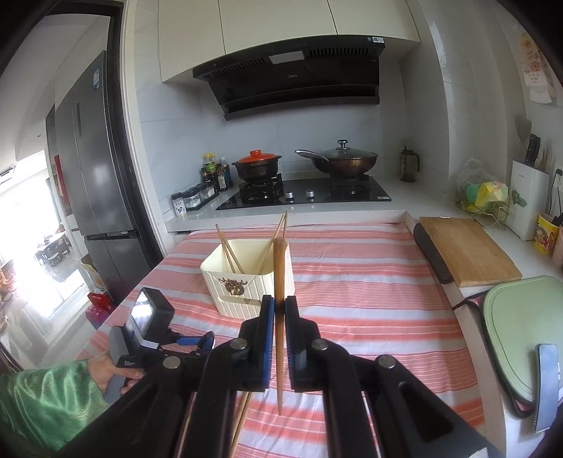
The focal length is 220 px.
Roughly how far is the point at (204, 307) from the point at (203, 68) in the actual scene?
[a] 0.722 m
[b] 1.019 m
b
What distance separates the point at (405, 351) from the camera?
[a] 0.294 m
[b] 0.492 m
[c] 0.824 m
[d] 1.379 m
a
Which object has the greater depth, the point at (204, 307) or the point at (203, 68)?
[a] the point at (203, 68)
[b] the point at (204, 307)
a
